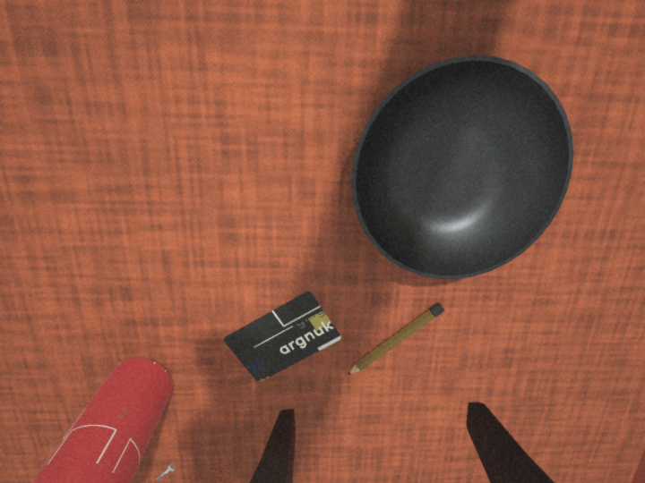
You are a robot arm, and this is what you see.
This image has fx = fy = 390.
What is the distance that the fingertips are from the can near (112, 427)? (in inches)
9.7 inches
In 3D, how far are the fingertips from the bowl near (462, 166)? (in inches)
9.3 inches
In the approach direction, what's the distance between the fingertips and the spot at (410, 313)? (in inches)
8.7 inches
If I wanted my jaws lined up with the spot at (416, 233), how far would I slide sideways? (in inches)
right 2.3 inches
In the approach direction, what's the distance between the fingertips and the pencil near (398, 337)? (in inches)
8.4 inches
